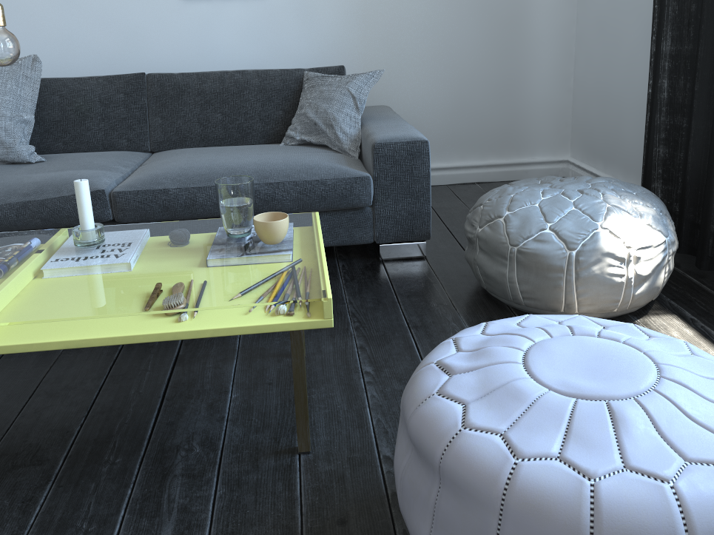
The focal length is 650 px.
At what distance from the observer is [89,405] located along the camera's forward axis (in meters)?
1.72

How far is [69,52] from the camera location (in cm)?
323

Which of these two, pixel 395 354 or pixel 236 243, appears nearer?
pixel 395 354

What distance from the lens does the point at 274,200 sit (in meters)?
2.39

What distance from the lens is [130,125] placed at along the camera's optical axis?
9.78 ft

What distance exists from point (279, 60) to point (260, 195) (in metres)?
1.27

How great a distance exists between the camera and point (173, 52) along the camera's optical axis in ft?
10.8

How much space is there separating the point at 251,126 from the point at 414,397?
7.19 feet

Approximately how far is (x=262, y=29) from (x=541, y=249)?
6.81 ft

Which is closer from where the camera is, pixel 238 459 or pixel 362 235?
pixel 238 459

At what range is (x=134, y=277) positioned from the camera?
10.4 meters

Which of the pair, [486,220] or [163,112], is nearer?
[486,220]

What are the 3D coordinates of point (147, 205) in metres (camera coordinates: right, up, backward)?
(-0.76, 0.23, -2.35)

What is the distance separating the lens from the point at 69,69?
3.26 metres

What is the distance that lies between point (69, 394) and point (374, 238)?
1.22 metres

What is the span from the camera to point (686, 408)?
0.97 metres

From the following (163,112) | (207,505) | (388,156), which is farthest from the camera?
(163,112)

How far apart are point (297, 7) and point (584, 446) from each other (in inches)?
114

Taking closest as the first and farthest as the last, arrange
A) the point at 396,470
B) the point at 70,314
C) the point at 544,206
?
the point at 396,470, the point at 544,206, the point at 70,314

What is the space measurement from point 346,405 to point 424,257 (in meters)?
1.05

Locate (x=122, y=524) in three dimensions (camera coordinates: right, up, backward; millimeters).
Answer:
(-454, -492, -1332)

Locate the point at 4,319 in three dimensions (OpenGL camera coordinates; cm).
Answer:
(-498, -72, -936)

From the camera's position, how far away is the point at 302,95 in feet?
9.64
